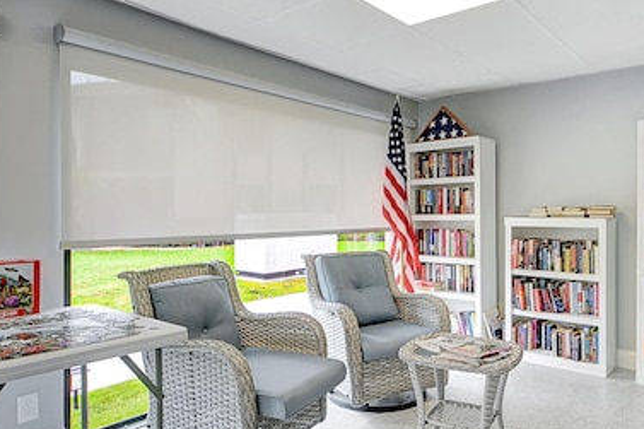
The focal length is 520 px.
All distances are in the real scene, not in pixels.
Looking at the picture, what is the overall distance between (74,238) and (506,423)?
272 cm

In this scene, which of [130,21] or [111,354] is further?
[130,21]

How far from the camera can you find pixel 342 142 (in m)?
4.52

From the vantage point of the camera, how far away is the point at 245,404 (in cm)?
243

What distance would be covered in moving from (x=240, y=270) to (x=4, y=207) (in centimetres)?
179

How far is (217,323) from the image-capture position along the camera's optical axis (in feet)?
9.61

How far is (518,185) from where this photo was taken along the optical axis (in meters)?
4.67

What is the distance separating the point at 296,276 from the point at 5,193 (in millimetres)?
2314

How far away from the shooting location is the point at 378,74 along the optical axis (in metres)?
4.29

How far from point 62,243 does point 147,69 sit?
112 cm

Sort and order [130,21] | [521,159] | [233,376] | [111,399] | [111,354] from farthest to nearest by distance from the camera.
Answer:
[521,159] → [111,399] → [130,21] → [233,376] → [111,354]

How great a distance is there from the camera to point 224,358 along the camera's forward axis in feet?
8.06

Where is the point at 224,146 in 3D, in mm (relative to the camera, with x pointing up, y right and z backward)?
(476, -660, -3578)

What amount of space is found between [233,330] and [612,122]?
3.41m

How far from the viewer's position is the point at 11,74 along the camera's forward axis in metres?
2.68

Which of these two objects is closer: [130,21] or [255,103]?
[130,21]

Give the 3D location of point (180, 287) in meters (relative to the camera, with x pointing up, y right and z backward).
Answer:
(-0.39, -0.75, -2.85)

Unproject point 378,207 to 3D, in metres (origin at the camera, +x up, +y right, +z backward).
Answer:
(0.07, 0.55, -4.93)

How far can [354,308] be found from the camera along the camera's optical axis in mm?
3640

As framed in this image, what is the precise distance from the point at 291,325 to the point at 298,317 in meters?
0.06

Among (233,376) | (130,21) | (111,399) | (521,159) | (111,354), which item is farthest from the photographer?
(521,159)

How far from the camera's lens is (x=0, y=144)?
2.65 metres

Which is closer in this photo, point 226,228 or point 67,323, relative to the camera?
point 67,323
